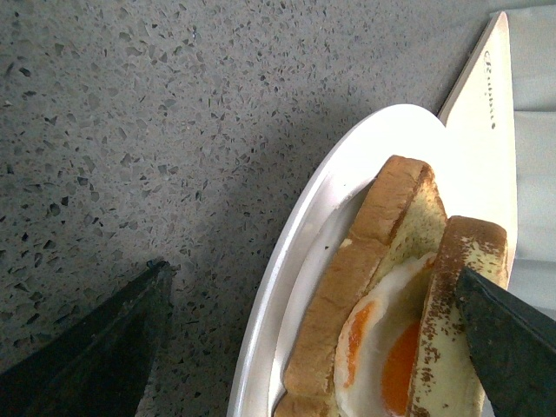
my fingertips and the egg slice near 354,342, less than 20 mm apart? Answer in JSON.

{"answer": false}

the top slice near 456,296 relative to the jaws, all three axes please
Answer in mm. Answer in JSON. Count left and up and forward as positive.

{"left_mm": -44, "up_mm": -3, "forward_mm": -1}

